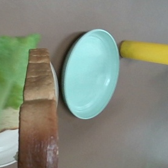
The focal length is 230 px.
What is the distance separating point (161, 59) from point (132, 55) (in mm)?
73

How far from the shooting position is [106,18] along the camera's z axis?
0.568 metres

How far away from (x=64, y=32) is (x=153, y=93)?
1.899 feet

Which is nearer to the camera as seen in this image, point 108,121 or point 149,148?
point 108,121

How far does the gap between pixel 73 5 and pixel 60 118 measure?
0.237 meters

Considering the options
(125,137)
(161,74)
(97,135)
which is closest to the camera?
(97,135)

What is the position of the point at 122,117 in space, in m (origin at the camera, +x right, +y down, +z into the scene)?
(0.119, 0.106, 0.755)

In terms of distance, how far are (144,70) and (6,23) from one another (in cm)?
56.6

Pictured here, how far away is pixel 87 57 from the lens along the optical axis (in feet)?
1.726

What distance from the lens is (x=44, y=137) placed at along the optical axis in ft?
0.348

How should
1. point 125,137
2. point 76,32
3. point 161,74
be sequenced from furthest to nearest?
1. point 161,74
2. point 125,137
3. point 76,32

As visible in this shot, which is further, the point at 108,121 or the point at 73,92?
the point at 108,121

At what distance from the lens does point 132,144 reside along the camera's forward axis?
865 mm

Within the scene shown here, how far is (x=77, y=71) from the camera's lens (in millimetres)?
511

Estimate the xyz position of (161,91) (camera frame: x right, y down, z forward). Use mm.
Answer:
(314, 32, 1005)

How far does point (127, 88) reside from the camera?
0.739m

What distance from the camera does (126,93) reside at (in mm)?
743

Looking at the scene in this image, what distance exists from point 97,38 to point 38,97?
0.425 metres

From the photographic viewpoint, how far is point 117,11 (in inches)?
23.74

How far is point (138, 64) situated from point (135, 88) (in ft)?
0.260

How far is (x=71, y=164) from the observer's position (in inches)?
22.73

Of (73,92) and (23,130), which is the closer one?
(23,130)

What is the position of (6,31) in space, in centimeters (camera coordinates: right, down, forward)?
(-12.2, -8.3, 35.3)
